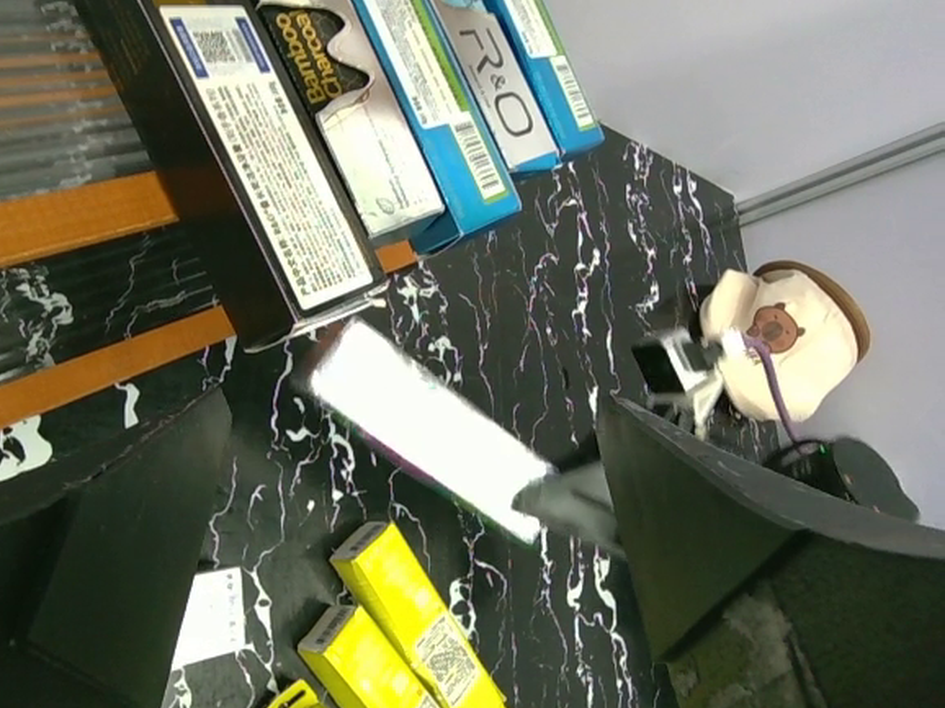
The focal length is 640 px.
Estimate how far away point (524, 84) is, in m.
0.347
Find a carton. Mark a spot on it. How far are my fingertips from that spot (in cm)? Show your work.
Where the fingertips would meet: at (415, 412), depth ≈ 14.9 cm
Carton: at (252, 183), depth ≈ 23.1 cm
Ahead = object depth - fingertip depth = 23.1 - 14.9 = 8.2 cm
Right of the fingertips ≈ -6.0 cm
Down from the fingertips ≈ -7.2 cm
Total distance = sqrt(ahead^2 + right^2 + down^2) = sqrt(8.2^2 + (-6.0)^2 + (-7.2)^2) = 12.5 cm
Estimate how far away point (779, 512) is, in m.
0.081
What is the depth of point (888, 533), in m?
0.072
